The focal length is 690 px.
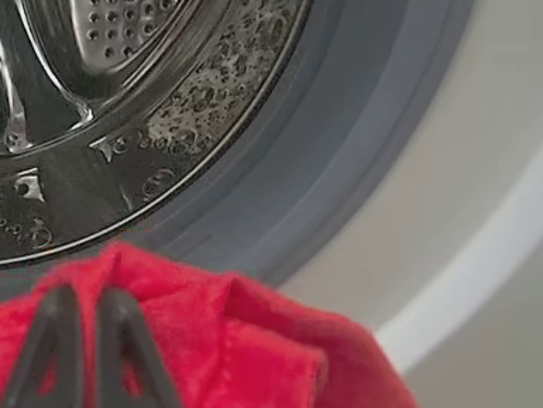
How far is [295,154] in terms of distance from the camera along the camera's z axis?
0.279m

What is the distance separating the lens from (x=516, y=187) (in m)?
0.311

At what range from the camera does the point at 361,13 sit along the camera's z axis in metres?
0.253

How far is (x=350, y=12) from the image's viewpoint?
0.251 meters

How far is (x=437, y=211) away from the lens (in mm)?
308

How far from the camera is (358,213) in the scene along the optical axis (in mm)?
306

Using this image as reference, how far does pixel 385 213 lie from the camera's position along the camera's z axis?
0.307 meters

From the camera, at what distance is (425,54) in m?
0.274

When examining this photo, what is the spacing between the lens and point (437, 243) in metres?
0.316
